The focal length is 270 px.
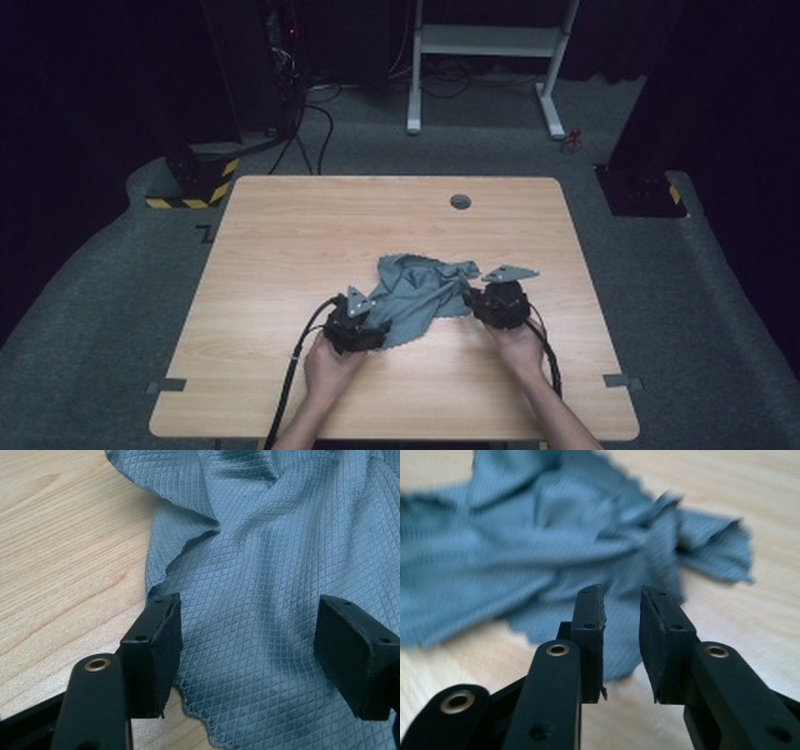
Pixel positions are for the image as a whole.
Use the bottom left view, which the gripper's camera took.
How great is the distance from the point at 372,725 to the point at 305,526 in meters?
0.09

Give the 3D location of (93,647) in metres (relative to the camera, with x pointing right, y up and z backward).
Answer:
(-0.042, -0.019, -0.112)

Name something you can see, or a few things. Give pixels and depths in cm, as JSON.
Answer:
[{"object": "grey cloth", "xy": [281, 575], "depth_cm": 12.1}]

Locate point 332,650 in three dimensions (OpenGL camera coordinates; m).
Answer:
(0.040, -0.015, -0.079)

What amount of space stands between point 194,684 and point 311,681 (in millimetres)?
44

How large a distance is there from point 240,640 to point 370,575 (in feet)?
0.22

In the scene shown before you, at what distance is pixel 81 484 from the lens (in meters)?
0.17

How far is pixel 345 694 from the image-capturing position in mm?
72

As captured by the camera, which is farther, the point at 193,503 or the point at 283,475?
the point at 283,475

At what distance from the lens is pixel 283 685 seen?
0.323ft

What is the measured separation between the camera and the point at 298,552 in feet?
0.41

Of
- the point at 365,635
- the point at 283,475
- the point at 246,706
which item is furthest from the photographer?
the point at 283,475

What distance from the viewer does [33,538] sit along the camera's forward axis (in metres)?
0.15

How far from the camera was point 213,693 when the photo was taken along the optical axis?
99 mm

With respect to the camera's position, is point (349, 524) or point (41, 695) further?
point (349, 524)

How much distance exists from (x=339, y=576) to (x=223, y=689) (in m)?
0.07

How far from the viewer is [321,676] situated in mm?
97

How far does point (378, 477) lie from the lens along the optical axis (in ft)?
0.47
